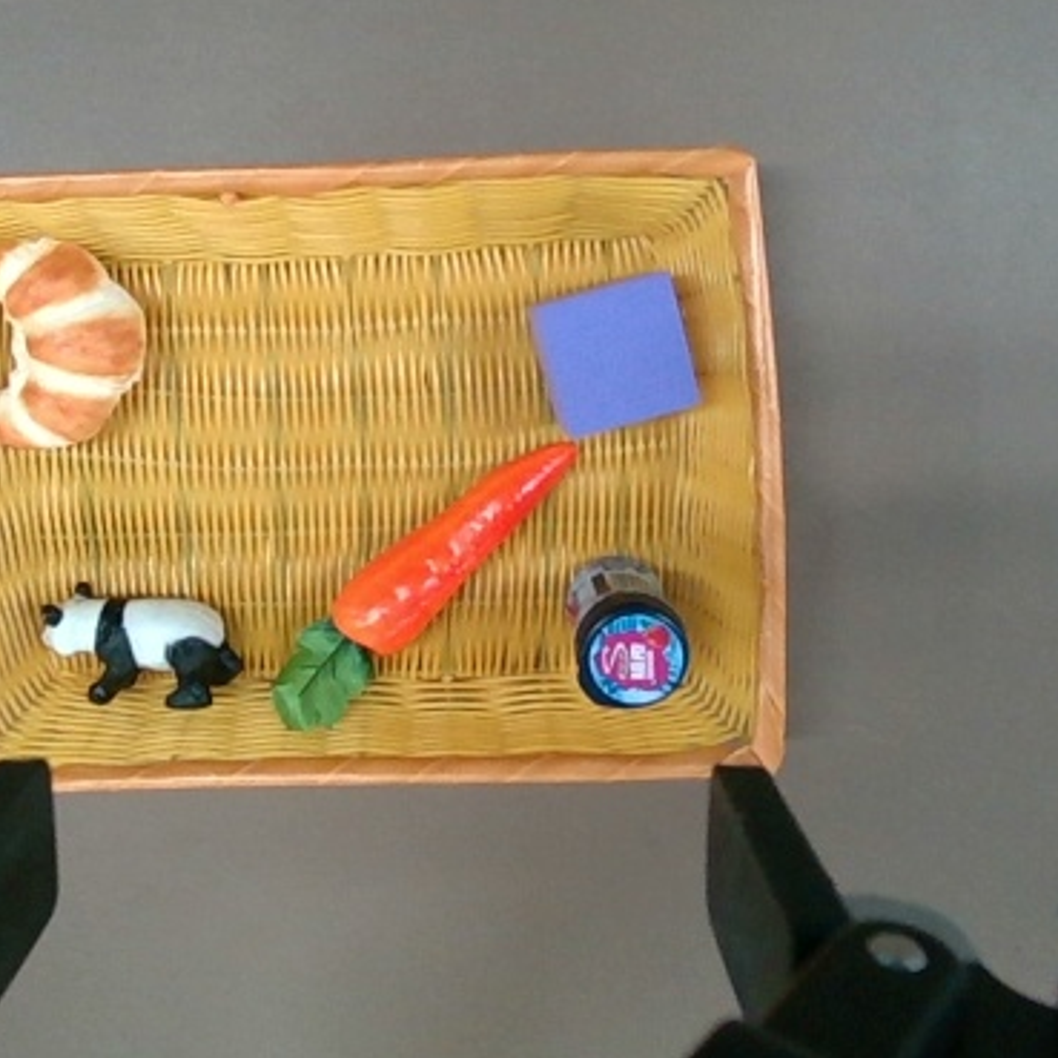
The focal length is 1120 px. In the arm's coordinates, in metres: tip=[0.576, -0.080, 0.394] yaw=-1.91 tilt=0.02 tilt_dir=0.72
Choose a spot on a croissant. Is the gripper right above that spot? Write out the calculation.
Croissant: at (75, 319)
Where the gripper would land: (447, 475)
Gap right in the image ≈ -0.165 m
Gap up in the image ≈ 0.081 m
Image right, in the arm's axes = (cos(yaw), sin(yaw)) = (cos(-1.91), sin(-1.91)) = (-0.333, -0.943)
Image up, in the arm's axes = (-sin(yaw), cos(yaw)) = (0.943, -0.333)
Move = gap right × image right + gap up × image up = -0.165 × (-0.333, -0.943) + 0.081 × (0.943, -0.333) = (0.131, 0.129) m
Target = tip + move = (0.576, -0.080) + (0.131, 0.129) = (0.707, 0.049) m
Distance to move = √(0.131² + 0.129²) = 0.184 m
Lined up (within 0.02 m)? 0.184 ≥ 0.02, so no
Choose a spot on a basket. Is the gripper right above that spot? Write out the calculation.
Basket: at (342, 377)
Where the gripper would land: (447, 475)
Gap right in the image ≈ -0.051 m
Gap up in the image ≈ 0.050 m
Image right, in the arm's axes = (cos(yaw), sin(yaw)) = (cos(-1.91), sin(-1.91)) = (-0.333, -0.943)
Image up, in the arm's axes = (-sin(yaw), cos(yaw)) = (0.943, -0.333)
Move = gap right × image right + gap up × image up = -0.051 × (-0.333, -0.943) + 0.050 × (0.943, -0.333) = (0.064, 0.031) m
Target = tip + move = (0.576, -0.080) + (0.064, 0.031) = (0.640, -0.049) m
Distance to move = √(0.064² + 0.031²) = 0.071 m
Lined up (within 0.02 m)? 0.071 ≥ 0.02, so no
